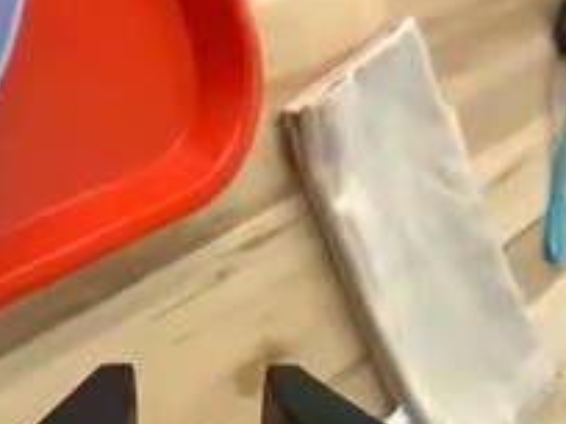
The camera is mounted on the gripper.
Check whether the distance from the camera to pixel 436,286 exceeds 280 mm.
yep
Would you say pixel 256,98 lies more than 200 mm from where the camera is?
yep
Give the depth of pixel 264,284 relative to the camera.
419 mm
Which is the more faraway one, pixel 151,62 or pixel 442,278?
pixel 442,278
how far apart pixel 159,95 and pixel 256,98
42 mm
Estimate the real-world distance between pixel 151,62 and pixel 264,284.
114 mm
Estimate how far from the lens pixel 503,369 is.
525 mm
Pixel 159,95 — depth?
381 mm
